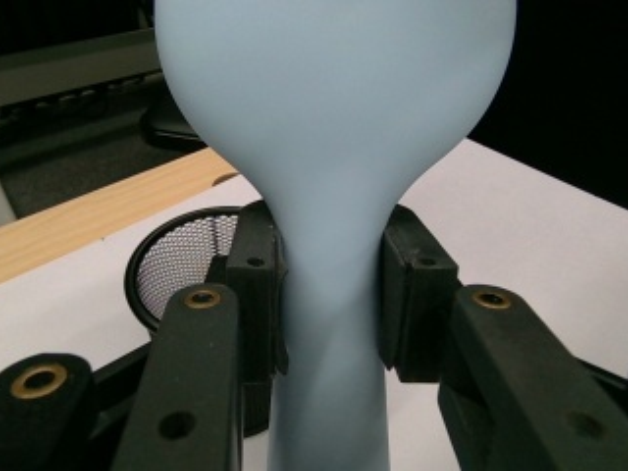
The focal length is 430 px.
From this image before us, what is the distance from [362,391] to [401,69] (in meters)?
0.068

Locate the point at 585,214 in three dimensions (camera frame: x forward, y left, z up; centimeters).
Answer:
(41.6, -26.0, 2.0)

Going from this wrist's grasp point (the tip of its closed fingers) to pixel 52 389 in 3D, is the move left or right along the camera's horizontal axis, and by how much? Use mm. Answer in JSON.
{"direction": "left", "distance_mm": 41}

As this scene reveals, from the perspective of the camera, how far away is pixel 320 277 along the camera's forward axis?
93mm

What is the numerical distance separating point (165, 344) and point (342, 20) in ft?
0.203

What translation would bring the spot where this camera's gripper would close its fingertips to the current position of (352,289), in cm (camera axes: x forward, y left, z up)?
(-1.8, -0.3, -1.0)

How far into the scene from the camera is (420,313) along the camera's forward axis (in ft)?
0.274

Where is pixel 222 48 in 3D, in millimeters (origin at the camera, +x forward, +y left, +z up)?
(78, 17, 35)

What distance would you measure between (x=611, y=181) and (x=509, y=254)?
0.356m

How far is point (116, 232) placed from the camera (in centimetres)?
35.4

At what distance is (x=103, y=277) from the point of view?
1.040ft

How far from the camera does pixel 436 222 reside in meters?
0.391

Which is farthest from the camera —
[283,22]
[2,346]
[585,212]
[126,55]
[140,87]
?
[140,87]

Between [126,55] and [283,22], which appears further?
[126,55]

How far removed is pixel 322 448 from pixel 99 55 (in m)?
1.669

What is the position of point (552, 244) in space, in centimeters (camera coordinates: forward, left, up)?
(38.0, -20.8, -0.8)

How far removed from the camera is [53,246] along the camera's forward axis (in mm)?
366

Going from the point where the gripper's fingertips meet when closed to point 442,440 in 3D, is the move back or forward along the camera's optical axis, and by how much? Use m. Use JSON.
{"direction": "forward", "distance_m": 0.133}

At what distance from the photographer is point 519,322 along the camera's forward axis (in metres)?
0.069

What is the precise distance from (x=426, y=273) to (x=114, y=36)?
1.698 meters

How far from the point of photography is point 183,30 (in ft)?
0.257

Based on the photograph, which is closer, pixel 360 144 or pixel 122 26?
pixel 360 144

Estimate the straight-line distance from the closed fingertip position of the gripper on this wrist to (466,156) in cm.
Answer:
41.7

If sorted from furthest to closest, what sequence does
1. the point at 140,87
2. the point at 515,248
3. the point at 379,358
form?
the point at 140,87 > the point at 515,248 > the point at 379,358

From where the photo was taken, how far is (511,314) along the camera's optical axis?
71 millimetres

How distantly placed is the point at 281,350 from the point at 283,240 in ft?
0.078

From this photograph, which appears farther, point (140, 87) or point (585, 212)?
point (140, 87)
